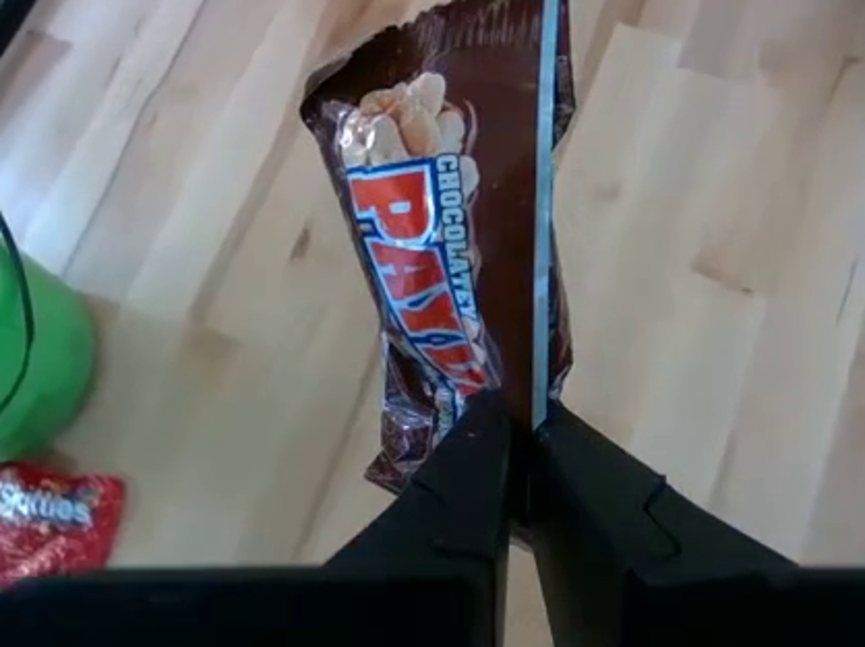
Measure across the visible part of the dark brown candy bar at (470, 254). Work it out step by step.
Real span ≈ 5.4 cm
Edge pixels: (427, 12), (494, 386)
Span in the image = √((494 - 427)² + (386 - 12)²) = 380 px
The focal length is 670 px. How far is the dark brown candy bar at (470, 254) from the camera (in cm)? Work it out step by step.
Depth = focal length · real span / span in the image = 670 · 5.4 / 380 = 9.5 cm
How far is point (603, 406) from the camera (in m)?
0.349
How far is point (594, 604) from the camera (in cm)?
6.8
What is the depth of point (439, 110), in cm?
9.1
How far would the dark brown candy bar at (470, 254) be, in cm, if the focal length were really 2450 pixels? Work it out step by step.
Depth = focal length · real span / span in the image = 2450 · 5.4 / 380 = 34.8 cm
